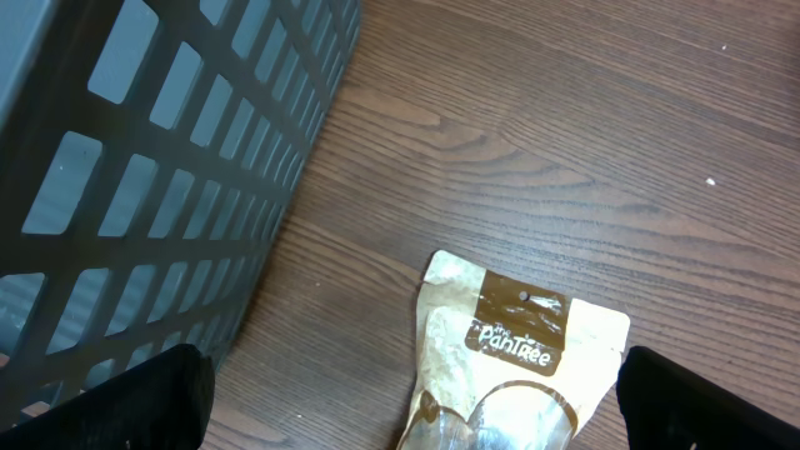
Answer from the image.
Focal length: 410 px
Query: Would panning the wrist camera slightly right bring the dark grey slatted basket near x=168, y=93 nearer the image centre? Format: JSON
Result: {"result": "no"}
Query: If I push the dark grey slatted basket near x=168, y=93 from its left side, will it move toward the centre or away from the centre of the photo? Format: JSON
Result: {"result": "toward the centre"}
